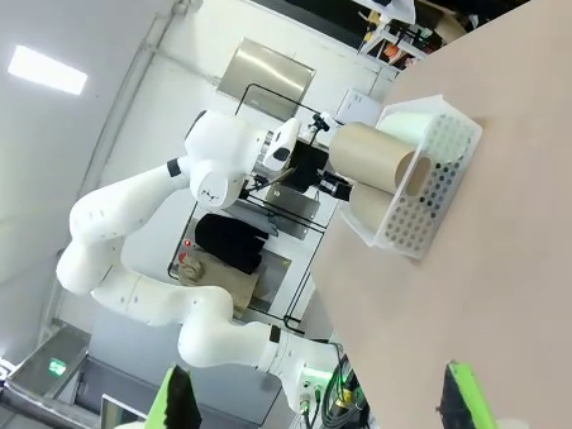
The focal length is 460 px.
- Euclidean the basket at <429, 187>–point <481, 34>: 0.337 metres
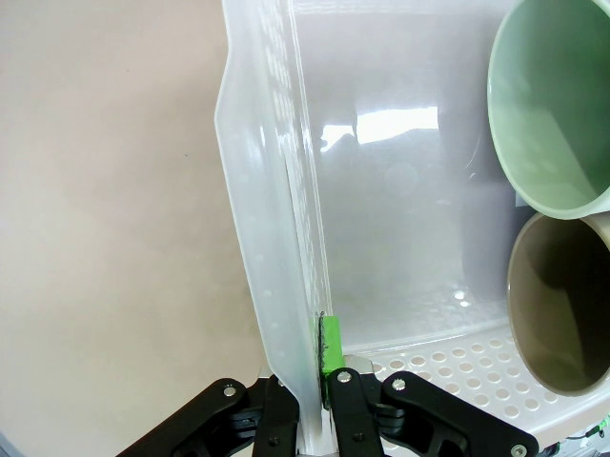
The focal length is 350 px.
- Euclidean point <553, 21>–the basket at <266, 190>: 0.175 metres
